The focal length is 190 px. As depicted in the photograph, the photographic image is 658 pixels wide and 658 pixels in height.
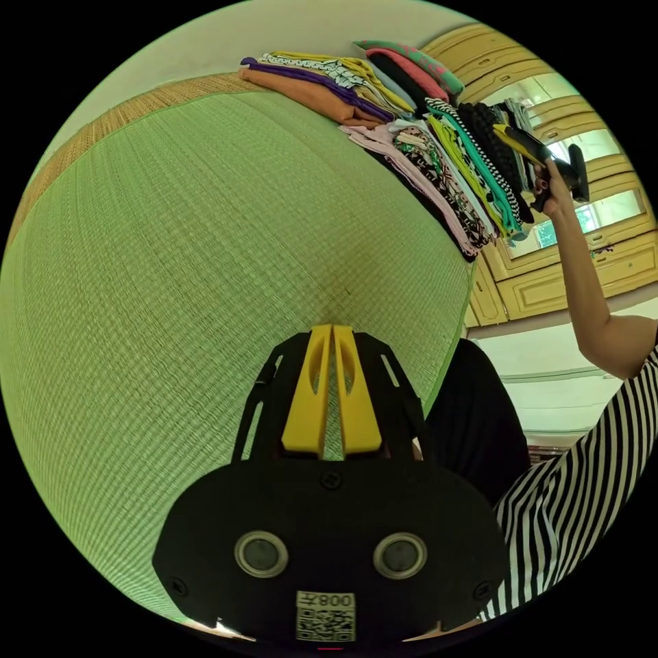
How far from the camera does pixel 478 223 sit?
1.869 feet

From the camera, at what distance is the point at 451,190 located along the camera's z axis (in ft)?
1.765

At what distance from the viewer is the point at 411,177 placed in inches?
21.59

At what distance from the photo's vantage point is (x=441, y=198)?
573 mm

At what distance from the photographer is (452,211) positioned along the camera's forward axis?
0.590 metres

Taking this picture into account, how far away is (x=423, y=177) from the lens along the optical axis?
0.545 metres

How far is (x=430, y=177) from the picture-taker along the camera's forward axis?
1.760 ft
